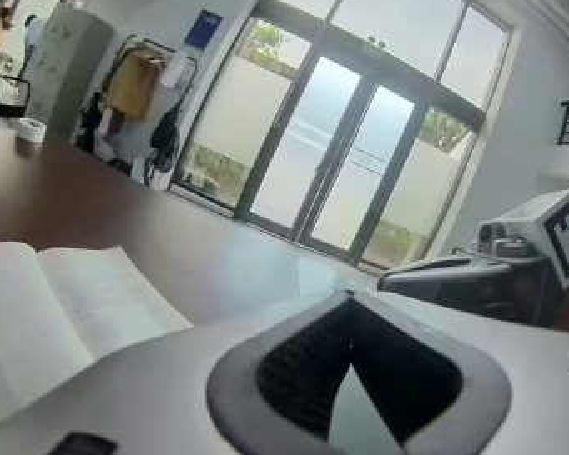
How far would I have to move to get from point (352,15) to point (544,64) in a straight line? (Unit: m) 3.20 m.
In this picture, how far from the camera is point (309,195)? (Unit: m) 3.18 m.
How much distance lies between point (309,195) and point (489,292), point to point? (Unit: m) 3.07 m.
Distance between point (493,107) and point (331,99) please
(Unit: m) 2.37 m.
